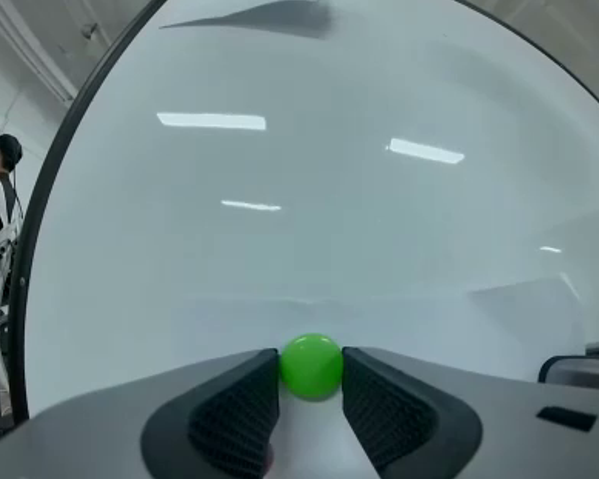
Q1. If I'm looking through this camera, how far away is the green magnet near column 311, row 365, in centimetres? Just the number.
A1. 11.1

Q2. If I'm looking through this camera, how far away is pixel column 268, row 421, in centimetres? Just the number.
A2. 9.0

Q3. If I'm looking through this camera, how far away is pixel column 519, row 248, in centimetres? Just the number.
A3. 12.1

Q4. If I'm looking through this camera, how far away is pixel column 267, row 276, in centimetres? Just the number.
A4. 11.0

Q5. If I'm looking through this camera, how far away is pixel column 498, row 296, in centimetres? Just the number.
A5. 11.3

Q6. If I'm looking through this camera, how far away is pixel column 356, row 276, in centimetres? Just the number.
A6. 11.2

